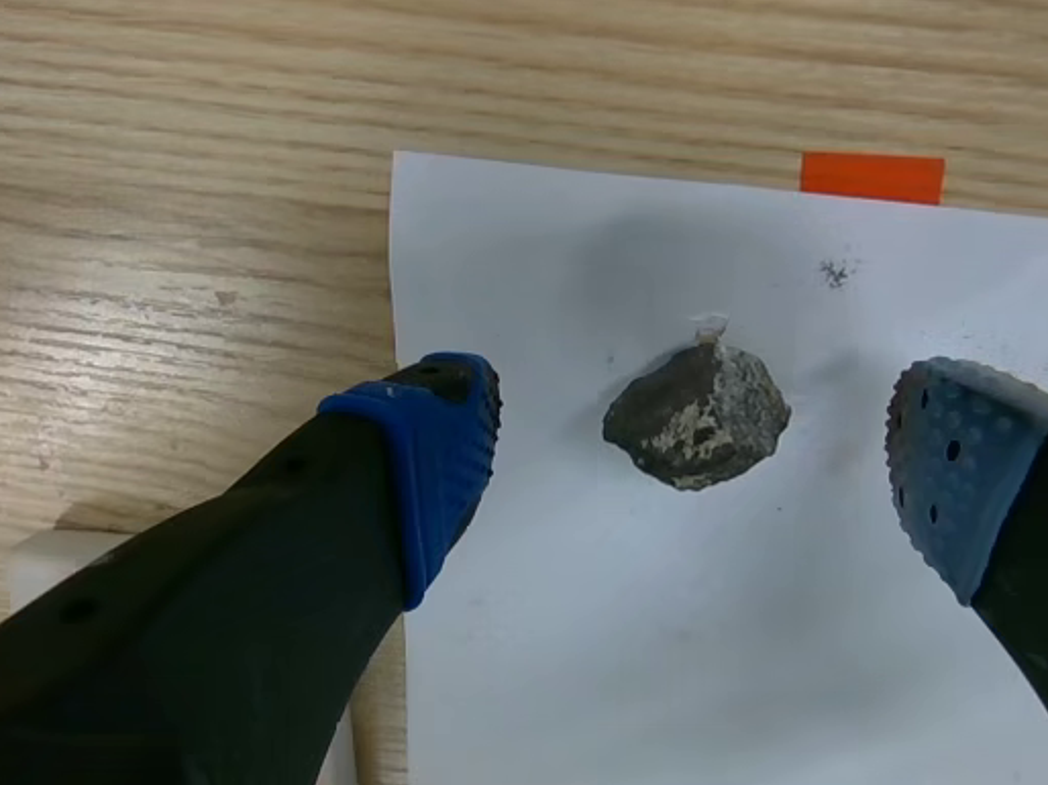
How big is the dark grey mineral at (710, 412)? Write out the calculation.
Real size ≈ 2.5 cm
Endpoints: (635, 459), (770, 376)
Size in the image = √((770 − 635)² + (459 − 376)²) = 158 px
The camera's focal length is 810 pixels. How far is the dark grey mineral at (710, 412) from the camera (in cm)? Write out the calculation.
Distance from the camera = focal length × real size ÷ size in the image = 810 × 2.5 ÷ 158 = 12.8 cm
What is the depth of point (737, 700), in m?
0.16
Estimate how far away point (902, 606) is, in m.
0.15
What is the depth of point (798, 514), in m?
0.14
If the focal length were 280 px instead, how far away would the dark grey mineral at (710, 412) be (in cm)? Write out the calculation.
Distance from the camera = focal length × real size ÷ size in the image = 280 × 2.5 ÷ 158 = 4.4 cm
